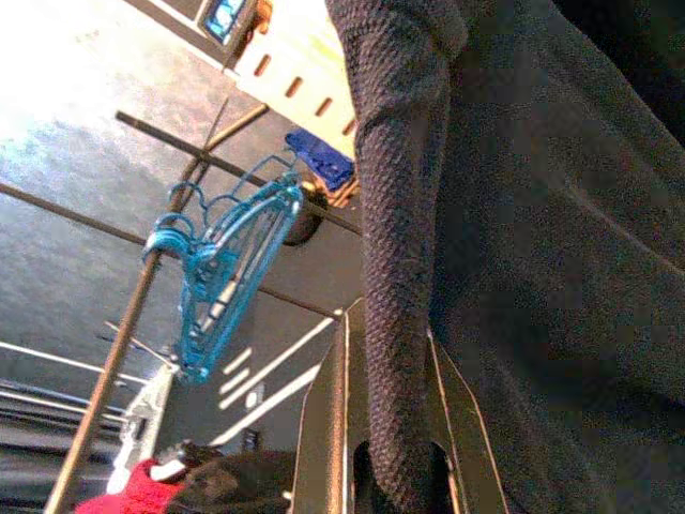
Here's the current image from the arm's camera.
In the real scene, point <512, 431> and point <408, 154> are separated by 0.064 m, point to point.
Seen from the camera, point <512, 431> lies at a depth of 0.092 m.
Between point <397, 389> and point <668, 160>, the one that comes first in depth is point <397, 389>.
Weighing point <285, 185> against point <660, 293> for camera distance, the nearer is point <660, 293>.
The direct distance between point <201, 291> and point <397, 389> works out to 0.703 m.
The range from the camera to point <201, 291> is 0.722 m.
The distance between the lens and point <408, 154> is 0.064 m.
